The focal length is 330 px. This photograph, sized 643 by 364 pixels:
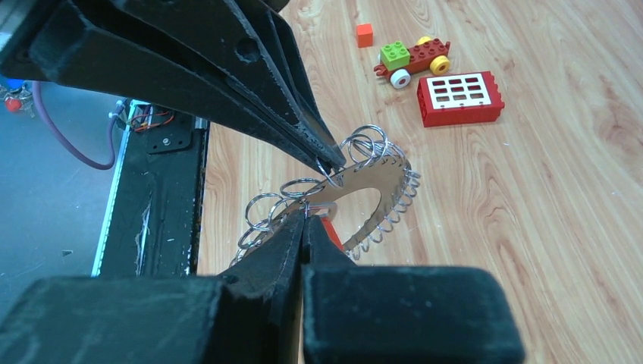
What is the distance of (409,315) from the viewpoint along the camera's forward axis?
0.032 m

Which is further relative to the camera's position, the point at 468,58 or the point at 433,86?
the point at 468,58

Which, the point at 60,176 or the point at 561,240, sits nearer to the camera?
the point at 561,240

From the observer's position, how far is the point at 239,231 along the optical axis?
41.3 cm

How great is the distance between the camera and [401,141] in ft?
1.466

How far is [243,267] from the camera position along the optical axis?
0.284 feet

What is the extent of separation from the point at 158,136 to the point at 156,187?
0.291 feet

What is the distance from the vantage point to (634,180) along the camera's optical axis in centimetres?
38.1

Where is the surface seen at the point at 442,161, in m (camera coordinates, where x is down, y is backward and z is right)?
(-0.024, -0.424, 0.162)

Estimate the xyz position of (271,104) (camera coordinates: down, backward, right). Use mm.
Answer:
(-30, -127, -18)

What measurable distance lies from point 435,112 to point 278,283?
0.406 meters

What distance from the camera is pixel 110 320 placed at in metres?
0.032

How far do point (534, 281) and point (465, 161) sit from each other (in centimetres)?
15.9

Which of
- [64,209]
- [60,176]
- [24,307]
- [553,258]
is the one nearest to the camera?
[24,307]

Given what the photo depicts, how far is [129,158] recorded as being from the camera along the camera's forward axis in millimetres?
489

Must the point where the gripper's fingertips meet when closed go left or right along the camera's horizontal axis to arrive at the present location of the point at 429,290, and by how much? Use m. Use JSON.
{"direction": "right", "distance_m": 0.017}

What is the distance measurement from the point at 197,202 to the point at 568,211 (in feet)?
1.514

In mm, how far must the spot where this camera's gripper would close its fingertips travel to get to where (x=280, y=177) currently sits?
298

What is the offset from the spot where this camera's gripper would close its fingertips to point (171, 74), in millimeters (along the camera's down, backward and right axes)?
(-51, 47, -40)

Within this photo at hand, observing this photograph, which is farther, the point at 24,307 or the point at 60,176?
the point at 60,176

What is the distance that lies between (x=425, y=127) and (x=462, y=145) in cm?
5.4

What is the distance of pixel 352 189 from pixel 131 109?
510 millimetres

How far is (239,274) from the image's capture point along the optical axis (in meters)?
0.080

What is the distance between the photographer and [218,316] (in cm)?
3.8

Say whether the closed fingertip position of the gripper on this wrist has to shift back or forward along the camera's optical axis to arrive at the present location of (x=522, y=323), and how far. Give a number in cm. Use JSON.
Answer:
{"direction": "forward", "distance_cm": 17.7}

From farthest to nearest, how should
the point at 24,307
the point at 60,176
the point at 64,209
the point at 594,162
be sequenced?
the point at 60,176 > the point at 64,209 > the point at 594,162 > the point at 24,307

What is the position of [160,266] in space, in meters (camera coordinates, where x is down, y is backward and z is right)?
(0.108, -0.403, -0.197)
